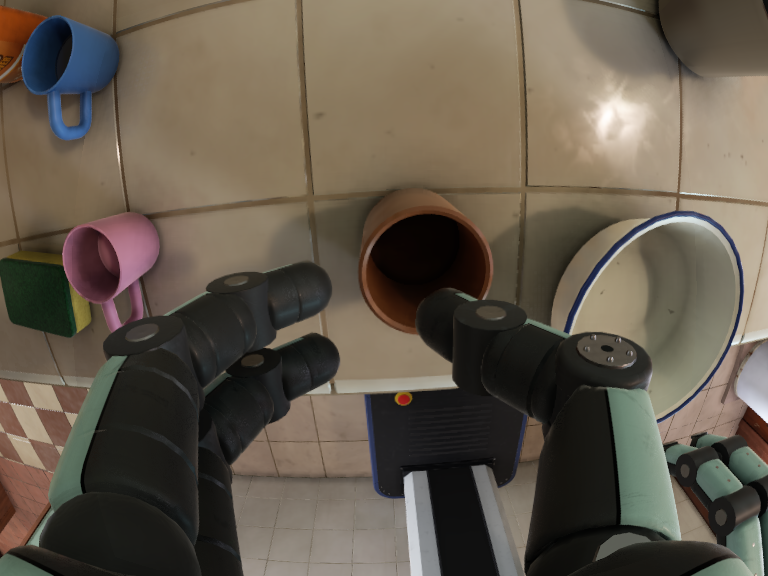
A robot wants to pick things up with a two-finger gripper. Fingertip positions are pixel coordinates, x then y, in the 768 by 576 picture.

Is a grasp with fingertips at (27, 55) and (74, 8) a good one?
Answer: No

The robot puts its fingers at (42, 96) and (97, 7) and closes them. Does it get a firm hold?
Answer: Yes

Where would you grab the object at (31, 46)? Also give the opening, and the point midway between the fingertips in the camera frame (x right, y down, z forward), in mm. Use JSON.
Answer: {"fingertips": [[40, 105], [121, 46]], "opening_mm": 88, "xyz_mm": [-219, -151, 196]}

